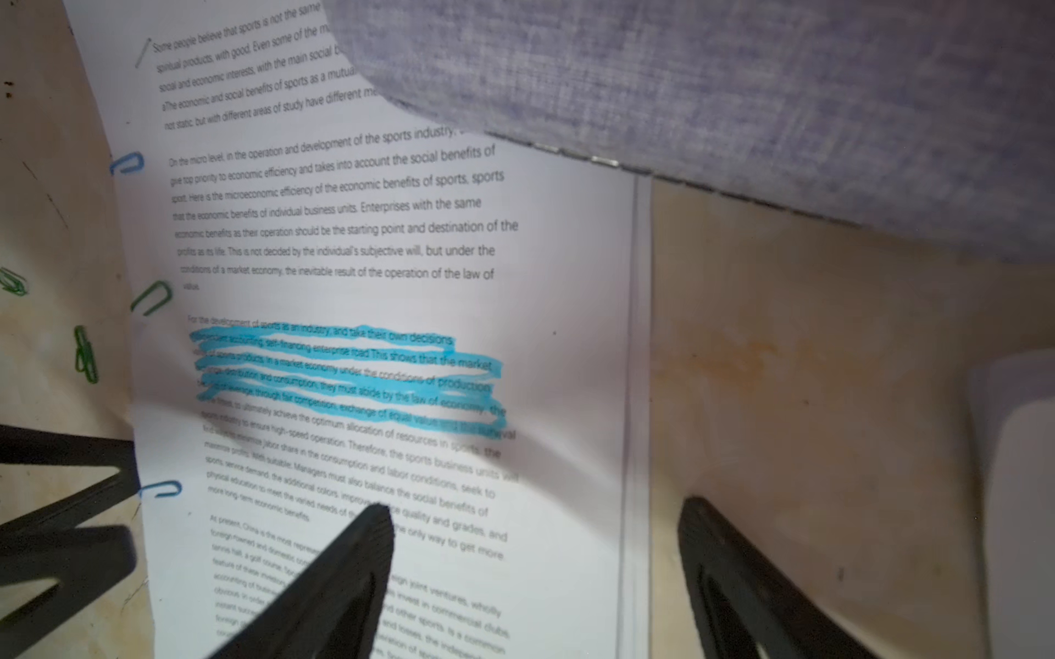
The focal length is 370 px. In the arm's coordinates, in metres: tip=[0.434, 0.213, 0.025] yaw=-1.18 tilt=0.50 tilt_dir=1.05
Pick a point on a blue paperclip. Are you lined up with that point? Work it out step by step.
Blue paperclip: at (133, 156)
Going straight down, the gripper lands at: (553, 497)
Error right in the picture ~ -0.181 m
Error up in the picture ~ 0.111 m
Picture right, in the arm's axes = (cos(yaw), sin(yaw)) = (cos(-1.18), sin(-1.18)) = (0.381, -0.925)
Picture up, in the arm's axes = (-sin(yaw), cos(yaw)) = (0.925, 0.381)
Move = error right * picture right + error up * picture up = -0.181 * (0.381, -0.925) + 0.111 * (0.925, 0.381) = (0.034, 0.210) m
New position = tip + move = (0.434, 0.213) + (0.034, 0.210) = (0.468, 0.423) m
Length of the move = sqrt(0.034**2 + 0.210**2) = 0.213 m
Lined up (within 0.02 m)? 0.213 >= 0.02, so no
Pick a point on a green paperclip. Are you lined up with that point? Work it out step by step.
Green paperclip: at (159, 284)
Going straight down, the gripper lands at: (553, 497)
Error right in the picture ~ -0.176 m
Error up in the picture ~ 0.062 m
Picture right, in the arm's axes = (cos(yaw), sin(yaw)) = (cos(-1.18), sin(-1.18)) = (0.381, -0.925)
Picture up, in the arm's axes = (-sin(yaw), cos(yaw)) = (0.925, 0.381)
Move = error right * picture right + error up * picture up = -0.176 * (0.381, -0.925) + 0.062 * (0.925, 0.381) = (-0.010, 0.186) m
New position = tip + move = (0.434, 0.213) + (-0.010, 0.186) = (0.424, 0.399) m
Length of the move = sqrt((-0.010)**2 + 0.186**2) = 0.186 m
Lined up (within 0.02 m)? 0.186 >= 0.02, so no
